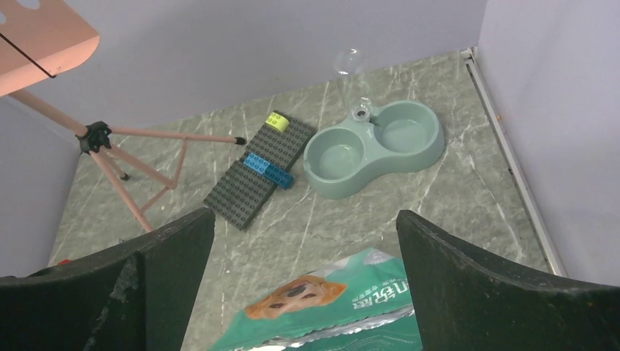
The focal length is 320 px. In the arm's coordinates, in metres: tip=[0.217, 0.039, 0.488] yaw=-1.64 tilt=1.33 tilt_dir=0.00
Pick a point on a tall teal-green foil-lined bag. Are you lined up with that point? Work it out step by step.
Tall teal-green foil-lined bag: at (347, 299)
Spot straight below the gripper: (368, 277)
Offset right in the picture ≈ -0.017 m
Offset up in the picture ≈ -0.023 m
Picture right, in the arm's axes = (cos(yaw), sin(yaw)) = (cos(-1.64), sin(-1.64)) = (-0.069, -0.998)
Picture up, in the arm's axes = (-sin(yaw), cos(yaw)) = (0.998, -0.069)
Move = offset right × picture right + offset up × picture up = -0.017 × (-0.069, -0.998) + (-0.023) × (0.998, -0.069) = (-0.022, 0.019) m
Target = tip + move = (0.217, 0.039) + (-0.022, 0.019) = (0.195, 0.058) m
Distance to move = √((-0.022)² + 0.019²) = 0.029 m
Lined up (within 0.02 m)? 0.029 ≥ 0.02, so no
